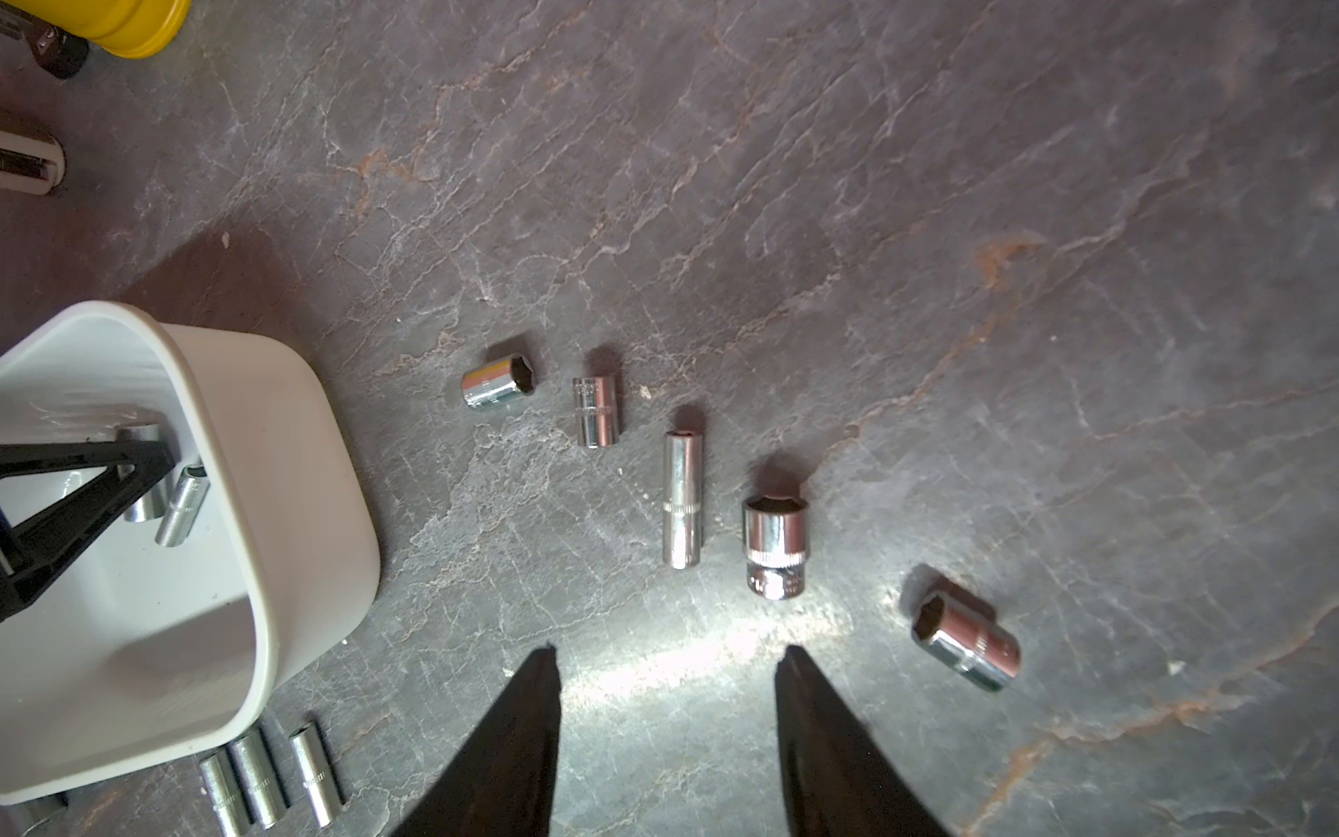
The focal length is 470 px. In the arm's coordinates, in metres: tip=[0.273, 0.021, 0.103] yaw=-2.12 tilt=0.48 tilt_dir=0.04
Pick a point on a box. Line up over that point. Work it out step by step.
Box: at (289, 463)
Where the gripper would land: (730, 531)
Gap right in the image ≈ -0.173 m
Gap up in the image ≈ 0.022 m
Image right, in the arm's axes = (cos(yaw), sin(yaw)) = (cos(-2.12), sin(-2.12)) = (-0.522, -0.853)
Image up, in the arm's axes = (-sin(yaw), cos(yaw)) = (0.853, -0.522)
Move = gap right × image right + gap up × image up = -0.173 × (-0.522, -0.853) + 0.022 × (0.853, -0.522) = (0.109, 0.136) m
Target = tip + move = (0.273, 0.021) + (0.109, 0.136) = (0.382, 0.157) m
Length of the move = √(0.109² + 0.136²) = 0.174 m
Lined up before moving (within 0.02 m)? 0.174 ≥ 0.02, so no
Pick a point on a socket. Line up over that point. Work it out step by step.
Socket: at (146, 505)
Where the gripper would land: (730, 531)
Gap right in the image ≈ -0.311 m
Gap up in the image ≈ -0.011 m, ignoring height (the point only appears above the landing spot because of the viewpoint)
Image right, in the arm's axes = (cos(yaw), sin(yaw)) = (cos(-2.12), sin(-2.12)) = (-0.522, -0.853)
Image up, in the arm's axes = (-sin(yaw), cos(yaw)) = (0.853, -0.522)
Move = gap right × image right + gap up × image up = -0.311 × (-0.522, -0.853) + (-0.011) × (0.853, -0.522) = (0.153, 0.271) m
Target = tip + move = (0.273, 0.021) + (0.153, 0.271) = (0.426, 0.292) m
Length of the move = √(0.153² + 0.271²) = 0.311 m
Lined up before moving (within 0.02 m)? 0.311 ≥ 0.02, so no
